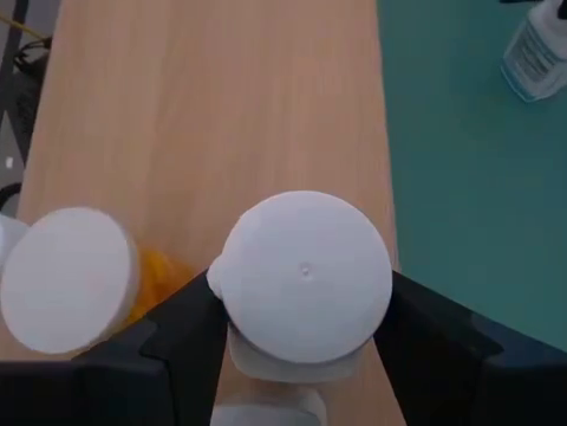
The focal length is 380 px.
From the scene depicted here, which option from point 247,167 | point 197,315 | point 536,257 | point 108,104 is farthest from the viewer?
point 536,257

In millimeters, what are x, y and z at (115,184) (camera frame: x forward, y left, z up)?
(196, 88, 15)

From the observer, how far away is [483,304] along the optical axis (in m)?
0.292

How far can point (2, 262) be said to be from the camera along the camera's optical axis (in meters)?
0.117

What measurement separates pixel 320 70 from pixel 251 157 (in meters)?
0.058

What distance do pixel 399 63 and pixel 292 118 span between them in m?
0.222

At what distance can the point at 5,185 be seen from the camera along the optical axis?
4.518ft

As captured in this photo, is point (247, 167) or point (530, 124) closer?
point (247, 167)

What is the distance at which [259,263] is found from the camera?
0.291ft

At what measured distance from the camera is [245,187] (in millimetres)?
185

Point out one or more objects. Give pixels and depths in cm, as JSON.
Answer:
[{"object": "shelf", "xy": [213, 107], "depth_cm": 20.0}, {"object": "white cap", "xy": [69, 281], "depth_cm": 11.0}]

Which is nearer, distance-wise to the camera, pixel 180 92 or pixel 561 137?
pixel 180 92

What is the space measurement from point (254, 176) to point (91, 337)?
4.12 inches

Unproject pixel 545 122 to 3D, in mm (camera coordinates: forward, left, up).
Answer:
(327, -216, 75)

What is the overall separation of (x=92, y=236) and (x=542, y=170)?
0.336m

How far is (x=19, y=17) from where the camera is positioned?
1.544m

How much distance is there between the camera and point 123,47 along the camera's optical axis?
0.727 ft

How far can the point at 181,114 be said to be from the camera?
0.664 feet
